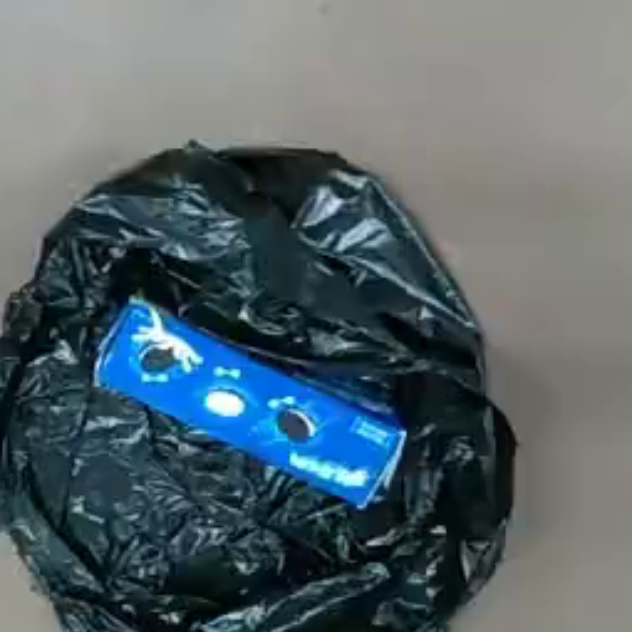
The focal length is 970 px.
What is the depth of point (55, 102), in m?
0.561
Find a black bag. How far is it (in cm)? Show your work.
Location: (234, 610)
Opposite edges: (17, 293), (486, 581)
Apparent size = √((486 - 17)² + (581 - 293)²) = 550 px
Real size ≈ 33.4 cm
Depth = focal length × real size / apparent size = 970 × 33.4 / 550 = 58.9 cm
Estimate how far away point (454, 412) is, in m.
0.572
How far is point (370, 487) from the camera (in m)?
0.566
